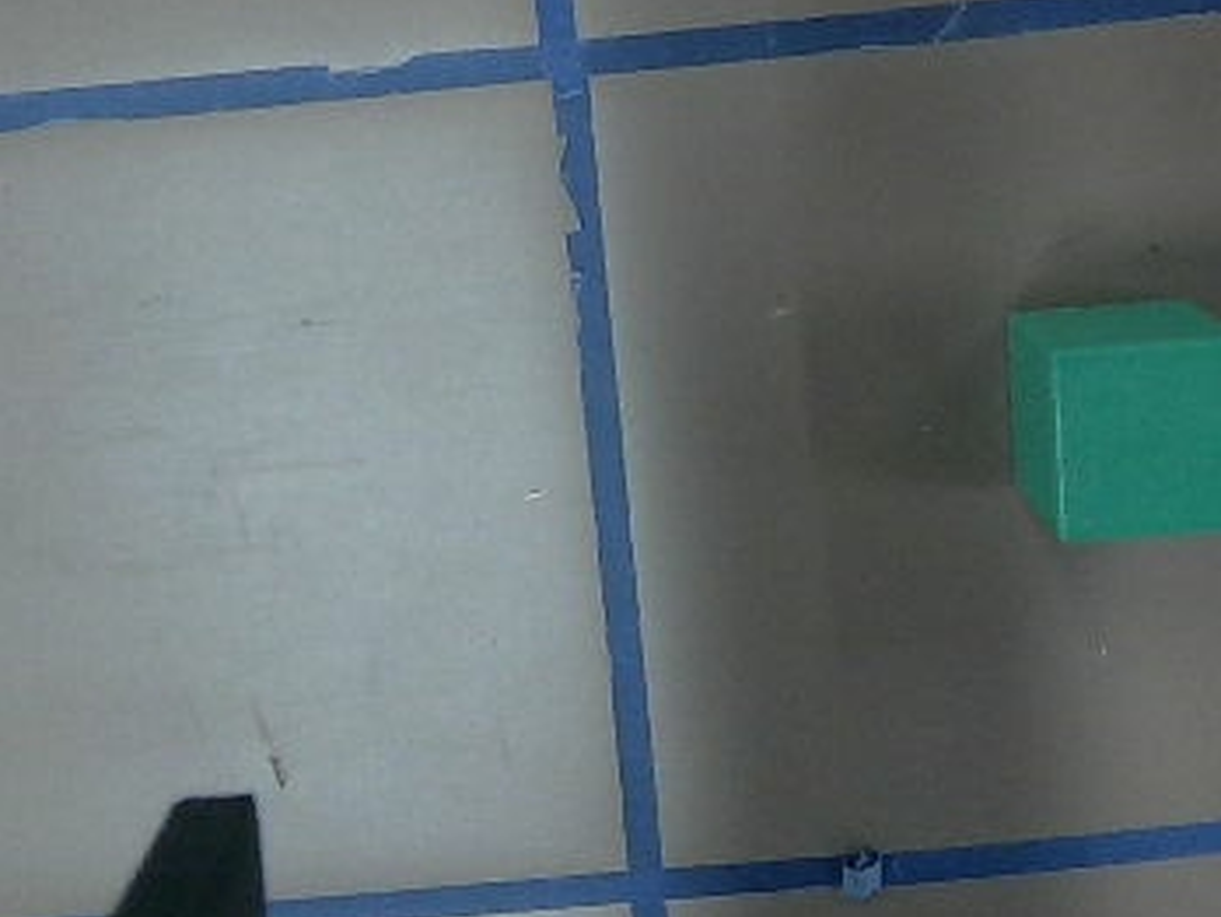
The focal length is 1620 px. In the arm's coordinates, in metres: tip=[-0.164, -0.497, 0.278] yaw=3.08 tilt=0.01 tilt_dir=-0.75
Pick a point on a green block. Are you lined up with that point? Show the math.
Green block: pixel (1135, 393)
Going straight down, the gripper lands at: (679, 339)
Offset right in the image ≈ 0.110 m
Offset up in the image ≈ -0.007 m
Image right, in the arm's axes = (cos(yaw), sin(yaw)) = (cos(3.08), sin(3.08)) = (-0.998, 0.062)
Image up, in the arm's axes = (-sin(yaw), cos(yaw)) = (-0.062, -0.998)
Move = offset right · image right + offset up · image up = 0.110 · (-0.998, 0.062) + (-0.007) · (-0.062, -0.998) = (-0.109, 0.014) m
Goal = tip + move = (-0.164, -0.497) + (-0.109, 0.014) = (-0.273, -0.483) m
Length of the move = √((-0.109)² + 0.014²) = 0.110 m
Lined up (within 0.02 m)? 0.110 ≥ 0.02, so no
